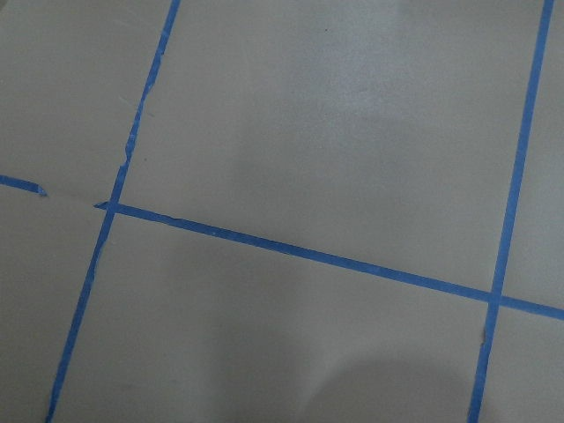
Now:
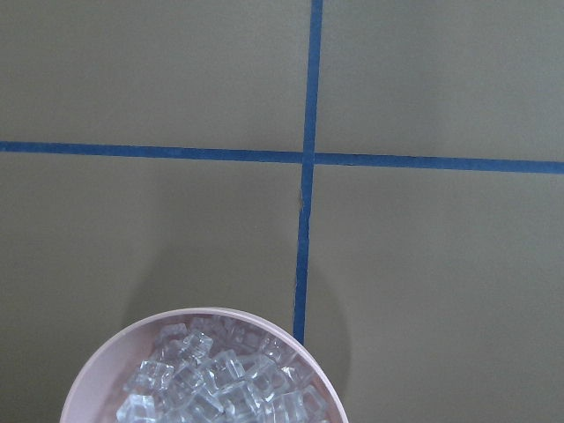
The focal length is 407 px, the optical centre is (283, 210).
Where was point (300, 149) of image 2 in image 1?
[488, 289]
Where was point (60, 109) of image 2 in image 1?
[272, 208]
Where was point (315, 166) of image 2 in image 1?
[501, 307]
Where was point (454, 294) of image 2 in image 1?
out of view
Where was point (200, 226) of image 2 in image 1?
[386, 341]
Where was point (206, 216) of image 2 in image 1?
[393, 333]
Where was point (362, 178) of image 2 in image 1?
[541, 327]
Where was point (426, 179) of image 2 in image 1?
out of view
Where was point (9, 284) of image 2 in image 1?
[192, 360]
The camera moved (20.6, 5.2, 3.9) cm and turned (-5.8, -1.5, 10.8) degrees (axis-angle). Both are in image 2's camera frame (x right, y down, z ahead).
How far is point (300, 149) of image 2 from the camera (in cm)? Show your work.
In image 1: (488, 289)
Lens distortion: small
Without the rotation = (488, 289) rotated by (5.8, 1.5, -10.8) degrees = (507, 207)
Parallax in x = 507 − 300 = 207 px
Pixels from centre = 507 − 283 = 224 px
Depth = (focal length × move right − pixels from centre × move ahead) / parallax = (407 × 20.6 − 224 × 3.9) / 207 = (8384.2 − 873.6) / 207 = 7510.6 / 207 = 36.3 cm
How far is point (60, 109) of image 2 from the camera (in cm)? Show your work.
In image 1: (272, 208)
Lens distortion: small
Without the rotation = (272, 208) rotated by (5.8, 1.5, -10.8) degrees = (279, 168)
Parallax in x = 279 − 60 = 219 px
Pixels from centre = 279 − 283 = -4 px
Depth = (focal length × move right − pixels from centre × move ahead) / parallax = (407 × 20.6 − (-4) × 3.9) / 219 = (8384.2 − (-15.6)) / 219 = 8399.8 / 219 = 38.4 cm
